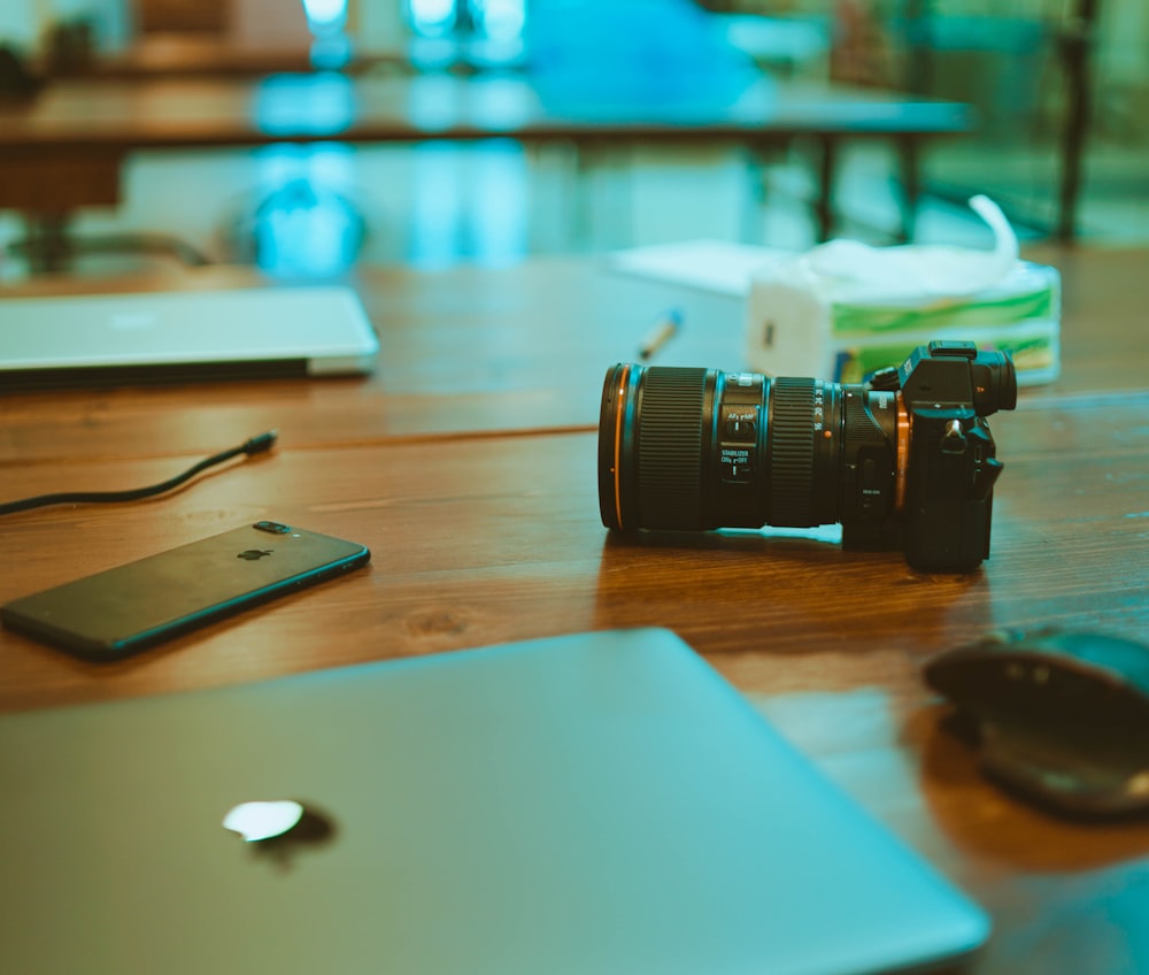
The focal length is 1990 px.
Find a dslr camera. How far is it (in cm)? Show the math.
Pixel: (812, 452)
Edge pixels: (599, 448), (995, 455)
Apparent size = √((995 − 599)² + (455 − 448)²) = 396 px
True size ≈ 20.2 cm
Depth = focal length × true size / apparent size = 1990 × 20.2 / 396 = 101.5 cm
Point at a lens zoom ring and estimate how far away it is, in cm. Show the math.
Pixel: (671, 447)
Edge pixels: (669, 527), (673, 368)
Apparent size = √((673 − 669)² + (527 − 368)²) = 159 px
True size ≈ 8.1 cm
Depth = focal length × true size / apparent size = 1990 × 8.1 / 159 = 101.4 cm
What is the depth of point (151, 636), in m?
0.916
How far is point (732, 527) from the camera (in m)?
1.048
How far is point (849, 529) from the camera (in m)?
1.042
